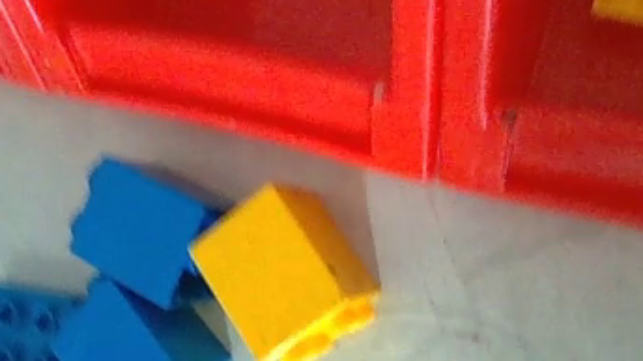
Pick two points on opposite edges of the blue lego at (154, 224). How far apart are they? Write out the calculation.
Real size ≈ 3.3 cm
Edge pixels: (122, 285), (175, 186)
Apparent size = √((175 - 122)² + (285 - 186)²) = 112 px
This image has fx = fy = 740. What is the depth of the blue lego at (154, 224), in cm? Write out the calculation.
Distance from the camera = focal length × real size / apparent size = 740 × 3.3 / 112 = 21.8 cm
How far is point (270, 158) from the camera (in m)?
0.230
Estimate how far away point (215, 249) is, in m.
0.203
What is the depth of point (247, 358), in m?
0.236
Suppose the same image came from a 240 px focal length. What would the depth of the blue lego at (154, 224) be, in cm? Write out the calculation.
Distance from the camera = focal length × real size / apparent size = 240 × 3.3 / 112 = 7.1 cm
